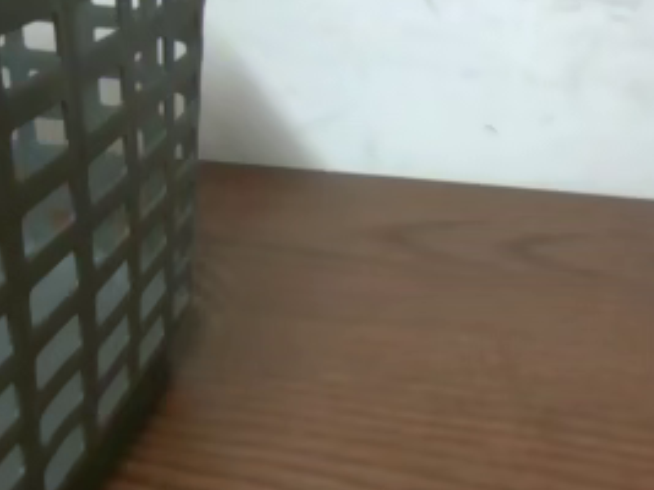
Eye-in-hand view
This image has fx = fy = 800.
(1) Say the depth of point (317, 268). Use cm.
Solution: It's 49.4 cm away.
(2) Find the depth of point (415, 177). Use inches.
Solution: Close to 24.4 in.
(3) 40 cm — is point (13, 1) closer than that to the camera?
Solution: yes
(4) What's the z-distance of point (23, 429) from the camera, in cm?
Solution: Looks like 24.0 cm.
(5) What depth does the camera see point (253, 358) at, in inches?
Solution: Point (253, 358) sits about 16.2 in away.
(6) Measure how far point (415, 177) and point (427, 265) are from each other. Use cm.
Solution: ~13.9 cm
